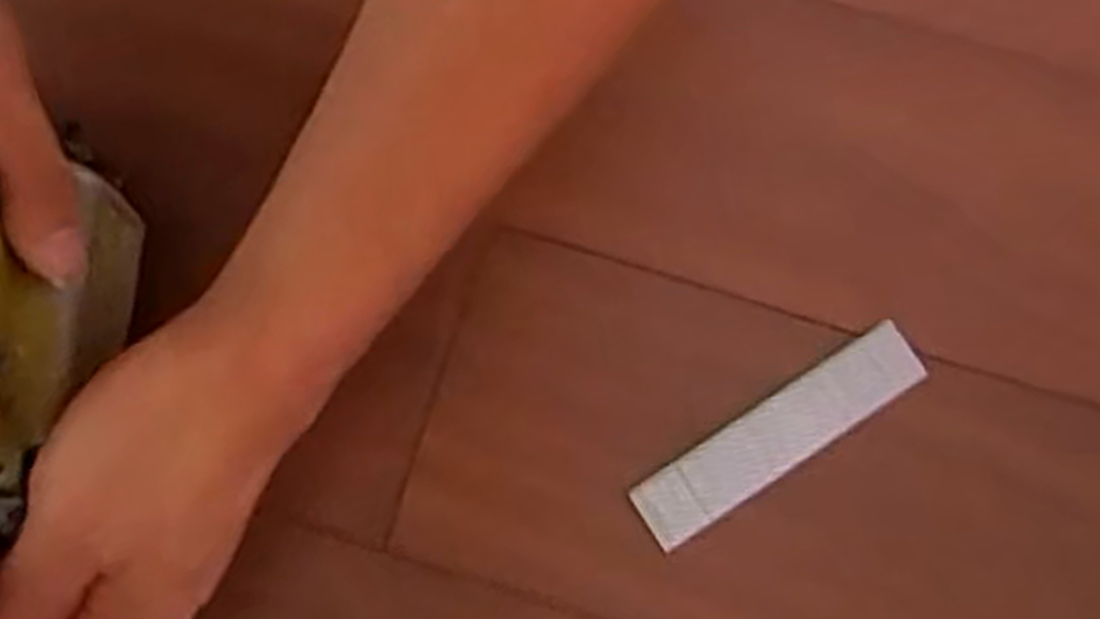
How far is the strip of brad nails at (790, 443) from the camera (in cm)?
44.3
